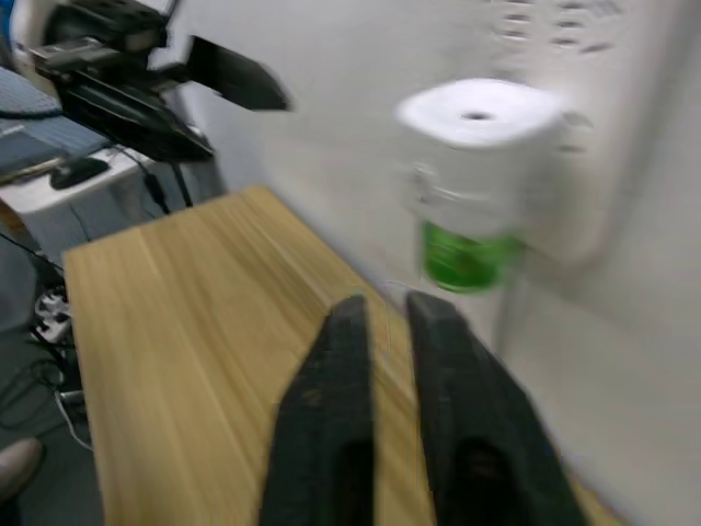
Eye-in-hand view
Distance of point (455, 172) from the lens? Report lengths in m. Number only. 0.15
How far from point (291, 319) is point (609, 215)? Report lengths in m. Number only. 0.29
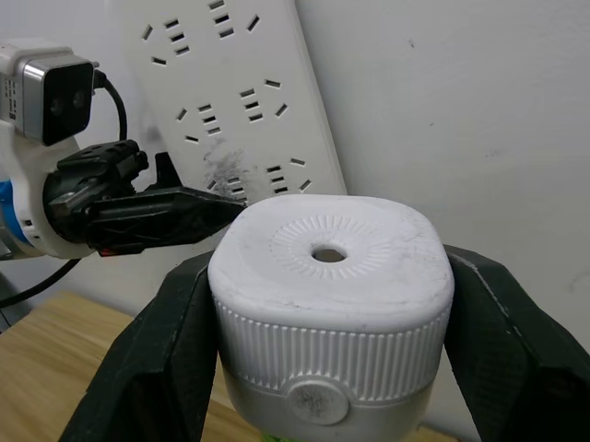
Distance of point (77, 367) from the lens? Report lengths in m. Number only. 0.42
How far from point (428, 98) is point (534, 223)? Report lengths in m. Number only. 0.09
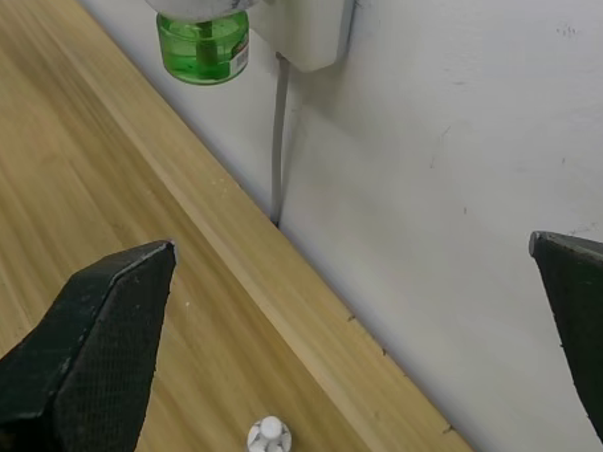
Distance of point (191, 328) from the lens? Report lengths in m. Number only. 0.34
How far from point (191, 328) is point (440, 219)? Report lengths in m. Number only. 0.18
